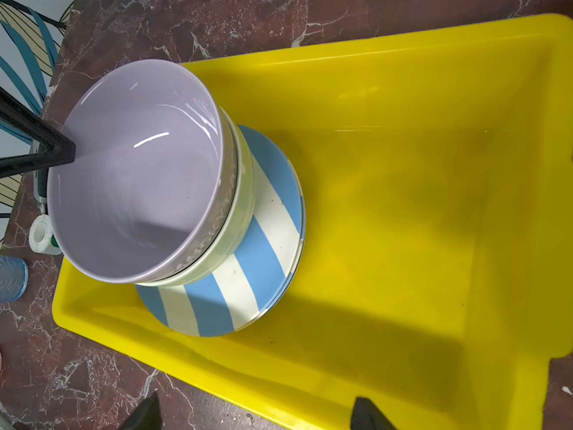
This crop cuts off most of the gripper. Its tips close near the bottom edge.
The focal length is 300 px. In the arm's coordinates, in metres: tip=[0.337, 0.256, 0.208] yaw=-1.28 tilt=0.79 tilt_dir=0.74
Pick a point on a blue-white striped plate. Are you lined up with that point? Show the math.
Blue-white striped plate: pixel (212, 306)
Going straight down, the gripper lands at: (334, 349)
Gap right in the image ≈ -0.105 m
Gap up in the image ≈ 0.037 m
Image right, in the arm's axes = (cos(yaw), sin(yaw)) = (cos(-1.28), sin(-1.28)) = (0.287, -0.958)
Image up, in the arm's axes = (-sin(yaw), cos(yaw)) = (0.958, 0.287)
Move = gap right * image right + gap up * image up = -0.105 * (0.287, -0.958) + 0.037 * (0.958, 0.287) = (0.005, 0.111) m
Target = tip + move = (0.337, 0.256) + (0.005, 0.111) = (0.342, 0.367) m
Length of the move = sqrt(0.005^2 + 0.111^2) = 0.111 m
Lined up (within 0.02 m)? 0.111 >= 0.02, so no
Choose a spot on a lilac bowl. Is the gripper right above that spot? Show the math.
Lilac bowl: pixel (140, 199)
Going straight down, the gripper lands at: (334, 349)
Gap right in the image ≈ -0.150 m
Gap up in the image ≈ 0.125 m
Image right, in the arm's axes = (cos(yaw), sin(yaw)) = (cos(-1.28), sin(-1.28)) = (0.287, -0.958)
Image up, in the arm's axes = (-sin(yaw), cos(yaw)) = (0.958, 0.287)
Move = gap right * image right + gap up * image up = -0.150 * (0.287, -0.958) + 0.125 * (0.958, 0.287) = (0.077, 0.180) m
Target = tip + move = (0.337, 0.256) + (0.077, 0.180) = (0.414, 0.436) m
Length of the move = sqrt(0.077^2 + 0.180^2) = 0.196 m
Lined up (within 0.02 m)? 0.196 >= 0.02, so no
